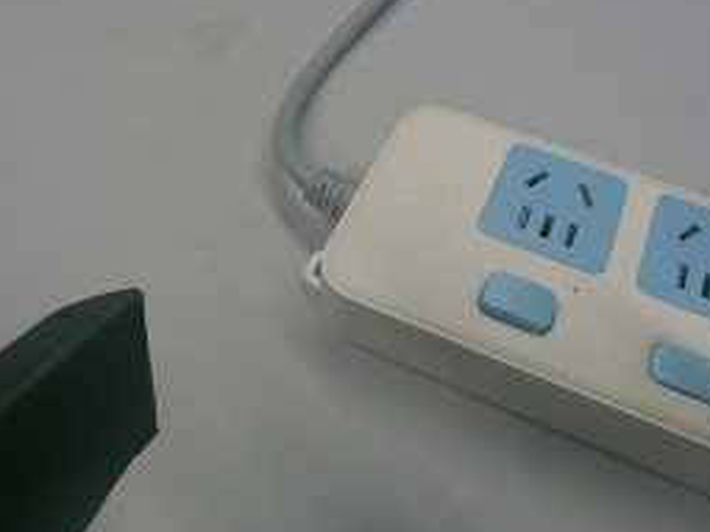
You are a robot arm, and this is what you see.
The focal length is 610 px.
> At what distance from the camera does the switch @ (516, 304) appear? No need to be exact.
About 144 mm
> At what distance from the camera does the blue sockets @ (552, 207) appear? No need to be exact.
About 161 mm
> At what distance from the camera does the spot at (229, 157) appear? No need to be exact.
About 212 mm
> At what distance from the camera does the spot at (90, 174) appear? No need to be exact.
About 208 mm
> At what distance from the camera does the spot at (118, 190) appear? No need to be exact.
About 205 mm
